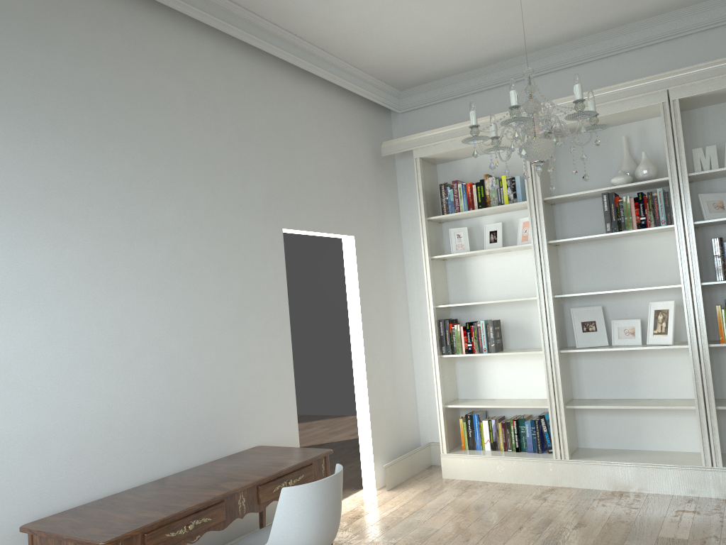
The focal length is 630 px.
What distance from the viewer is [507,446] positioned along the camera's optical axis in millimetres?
4975

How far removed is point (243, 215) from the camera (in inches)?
155

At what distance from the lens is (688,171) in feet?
14.8

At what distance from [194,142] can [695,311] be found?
3.36m

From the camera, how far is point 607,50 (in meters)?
4.77

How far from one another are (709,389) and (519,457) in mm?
1412

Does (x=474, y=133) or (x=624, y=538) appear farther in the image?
(x=624, y=538)

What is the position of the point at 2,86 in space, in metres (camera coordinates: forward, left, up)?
(2.73, 1.56, 0.80)

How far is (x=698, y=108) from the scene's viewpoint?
176 inches

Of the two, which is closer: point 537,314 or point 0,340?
point 0,340

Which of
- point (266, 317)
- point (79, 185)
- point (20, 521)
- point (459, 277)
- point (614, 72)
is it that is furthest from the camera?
point (459, 277)

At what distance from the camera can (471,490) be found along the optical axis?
4684mm

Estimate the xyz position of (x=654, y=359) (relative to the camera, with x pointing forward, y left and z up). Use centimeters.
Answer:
(462, -214, -64)

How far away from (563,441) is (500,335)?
3.09 feet

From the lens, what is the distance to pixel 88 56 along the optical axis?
3111 mm

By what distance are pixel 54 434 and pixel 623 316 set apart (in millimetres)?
3875

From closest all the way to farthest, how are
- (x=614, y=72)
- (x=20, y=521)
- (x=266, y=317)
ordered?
(x=20, y=521)
(x=266, y=317)
(x=614, y=72)

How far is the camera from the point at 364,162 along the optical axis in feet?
17.4

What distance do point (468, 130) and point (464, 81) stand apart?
0.67 m

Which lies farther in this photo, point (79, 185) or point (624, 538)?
point (624, 538)

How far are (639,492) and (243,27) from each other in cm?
405

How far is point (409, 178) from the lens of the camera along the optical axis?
5698mm

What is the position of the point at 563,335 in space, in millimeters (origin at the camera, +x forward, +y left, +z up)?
(4885, -1562, -488)
